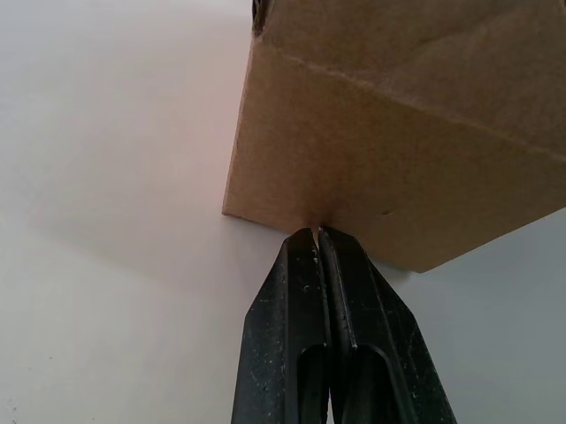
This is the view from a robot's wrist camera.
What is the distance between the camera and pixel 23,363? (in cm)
8.4 centimeters

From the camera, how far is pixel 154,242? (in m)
0.102 meters

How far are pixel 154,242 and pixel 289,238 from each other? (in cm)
4.4 centimeters

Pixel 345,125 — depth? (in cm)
6.3 centimeters

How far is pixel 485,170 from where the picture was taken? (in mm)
66 millimeters

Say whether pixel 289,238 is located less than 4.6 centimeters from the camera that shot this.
No

